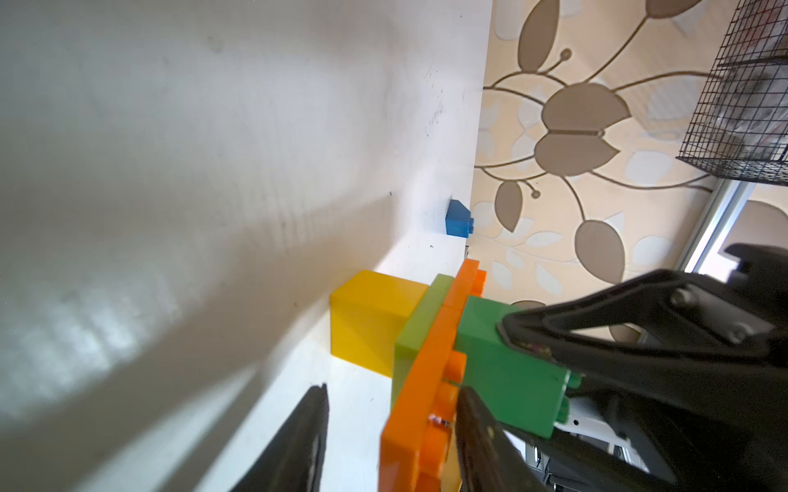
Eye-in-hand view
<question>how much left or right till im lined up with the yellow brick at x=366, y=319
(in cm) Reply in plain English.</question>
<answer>Maybe 1.2 centimetres left.</answer>
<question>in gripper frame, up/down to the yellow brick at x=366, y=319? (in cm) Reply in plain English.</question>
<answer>Roughly 0.6 centimetres up.</answer>
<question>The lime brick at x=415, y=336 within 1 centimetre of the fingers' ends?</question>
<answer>No</answer>
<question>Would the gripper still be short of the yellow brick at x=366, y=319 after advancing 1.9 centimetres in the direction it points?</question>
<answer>Yes</answer>
